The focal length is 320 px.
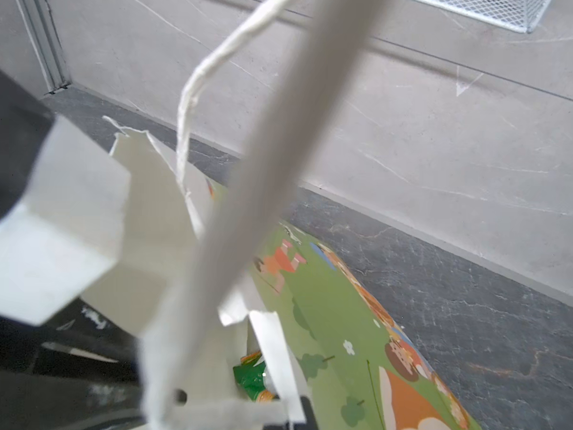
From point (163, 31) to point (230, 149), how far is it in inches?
8.07

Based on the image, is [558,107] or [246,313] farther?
[558,107]

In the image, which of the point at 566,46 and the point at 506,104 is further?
the point at 506,104

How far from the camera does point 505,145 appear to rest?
0.407 meters

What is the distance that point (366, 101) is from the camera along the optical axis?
1.495 ft

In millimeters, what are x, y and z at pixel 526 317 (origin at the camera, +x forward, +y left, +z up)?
(419, -325, -131)

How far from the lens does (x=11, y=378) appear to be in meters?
0.098

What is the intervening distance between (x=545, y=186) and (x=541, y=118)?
88mm

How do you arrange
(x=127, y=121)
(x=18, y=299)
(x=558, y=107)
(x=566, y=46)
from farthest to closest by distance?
1. (x=127, y=121)
2. (x=558, y=107)
3. (x=566, y=46)
4. (x=18, y=299)

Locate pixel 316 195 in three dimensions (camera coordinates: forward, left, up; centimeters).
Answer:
(53.2, -4.9, 2.9)

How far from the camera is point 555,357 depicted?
384mm

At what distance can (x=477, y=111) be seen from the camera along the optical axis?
1.318 feet

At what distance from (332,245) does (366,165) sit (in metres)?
0.140

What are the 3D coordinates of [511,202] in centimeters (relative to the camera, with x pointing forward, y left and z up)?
(44.1, -31.8, 1.6)

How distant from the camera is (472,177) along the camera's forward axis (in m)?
0.448

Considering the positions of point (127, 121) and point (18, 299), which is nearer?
point (18, 299)

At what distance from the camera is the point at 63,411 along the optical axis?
0.348 feet

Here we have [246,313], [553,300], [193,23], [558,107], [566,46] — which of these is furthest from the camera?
[193,23]

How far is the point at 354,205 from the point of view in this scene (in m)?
0.535

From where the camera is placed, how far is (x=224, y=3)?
471 mm

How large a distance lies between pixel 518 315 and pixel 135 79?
739mm

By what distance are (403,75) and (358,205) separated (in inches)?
7.81

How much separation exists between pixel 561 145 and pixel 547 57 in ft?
0.331
